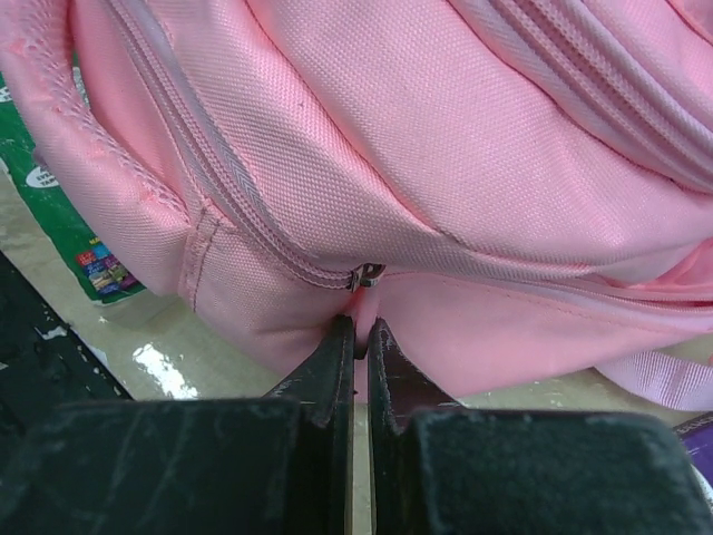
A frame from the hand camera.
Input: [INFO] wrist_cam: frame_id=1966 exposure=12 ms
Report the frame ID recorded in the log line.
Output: The frame ID recorded is 1966.
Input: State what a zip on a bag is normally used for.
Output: It is used to open and close a compartment of the bag.
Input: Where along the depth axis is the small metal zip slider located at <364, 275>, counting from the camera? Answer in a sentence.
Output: Seen from the camera, the small metal zip slider located at <364, 275> lies at a depth of 118 millimeters.
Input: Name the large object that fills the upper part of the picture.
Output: A pink fabric bag
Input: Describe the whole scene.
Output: A pink fabric bag with several zips lies on a pale, shiny surface, and two dark gripper fingers reach in from the bottom to hold a zip pull. A green package with a colourful patch is at the left, above a black object. Part of a purple item shows at the lower right edge.
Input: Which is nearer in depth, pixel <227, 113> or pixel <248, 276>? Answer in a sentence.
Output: Pixel <227, 113> and pixel <248, 276> differ in depth, and the closer of them is pixel <227, 113>.
